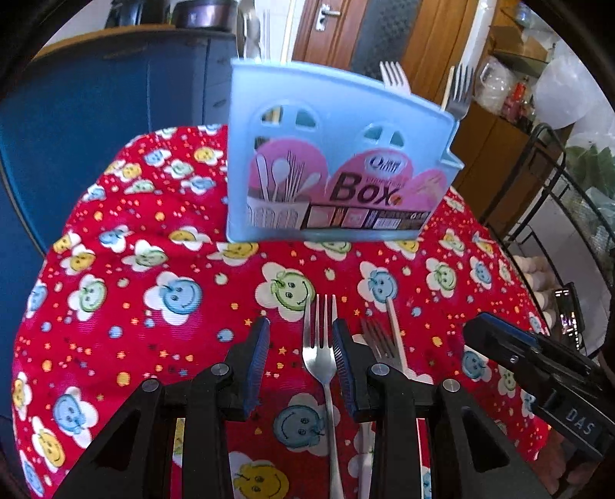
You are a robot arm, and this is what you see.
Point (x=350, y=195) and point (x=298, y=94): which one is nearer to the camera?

Point (x=298, y=94) is closer.

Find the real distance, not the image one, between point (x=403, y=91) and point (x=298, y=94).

~11.4 cm

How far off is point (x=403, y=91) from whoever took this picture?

Roughly 14.9 cm from the viewpoint.

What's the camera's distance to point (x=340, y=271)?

That's 17.2 cm.

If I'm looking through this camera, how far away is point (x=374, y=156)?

I'd say 13.5 cm.

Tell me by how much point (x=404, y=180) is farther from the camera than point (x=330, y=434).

I'd say 4.8 cm.

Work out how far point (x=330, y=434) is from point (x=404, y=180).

Best guess: 17.4 cm.

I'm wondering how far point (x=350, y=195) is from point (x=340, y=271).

It comes to 5.5 cm.

